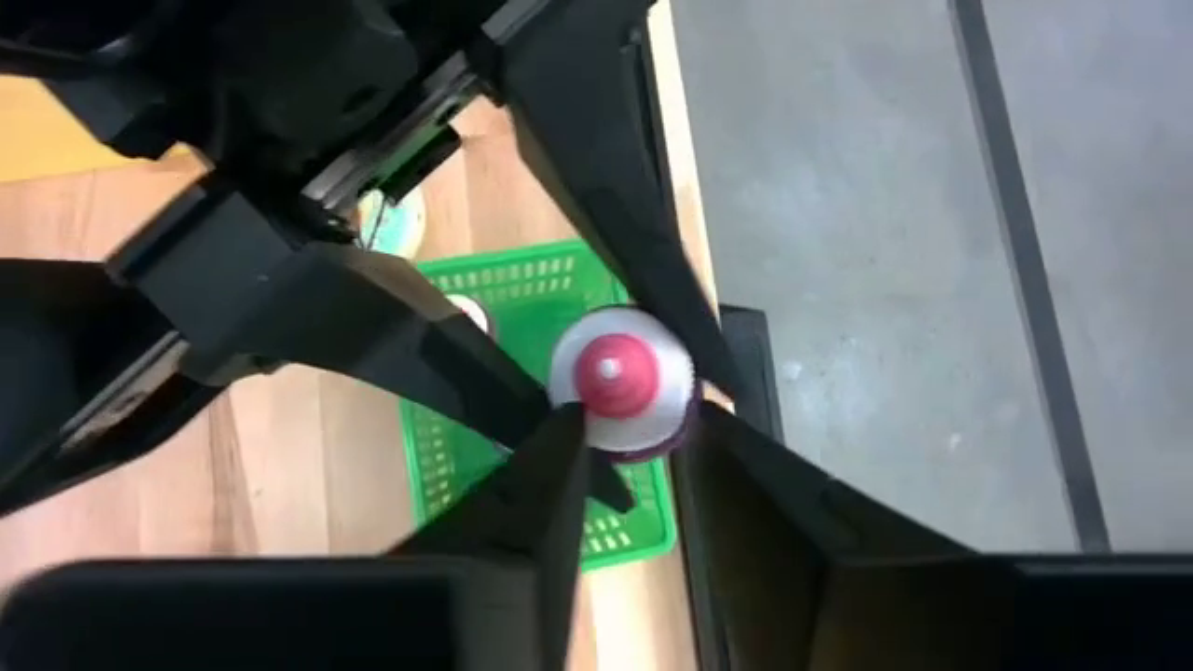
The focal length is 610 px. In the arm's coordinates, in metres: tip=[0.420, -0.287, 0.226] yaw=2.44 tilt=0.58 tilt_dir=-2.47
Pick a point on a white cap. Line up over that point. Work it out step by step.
White cap: at (653, 427)
Spot straight below the gripper: (651, 431)
Gap right in the image: about -0.001 m
Gap up in the image: about 0.000 m
Image right, in the arm's axes = (cos(yaw), sin(yaw)) = (cos(2.44), sin(2.44)) = (-0.764, 0.645)
Image up, in the arm's axes = (-sin(yaw), cos(yaw)) = (-0.645, -0.764)
Move = gap right * image right + gap up * image up = -0.001 * (-0.764, 0.645) + 0.000 * (-0.645, -0.764) = (0.001, -0.001) m
Target = tip + move = (0.420, -0.287) + (0.001, -0.001) = (0.421, -0.288) m
Length of the move = sqrt(0.001^2 + (-0.001)^2) = 0.001 m
Already lined up (within 0.02 m)? 0.001 < 0.02, so yes
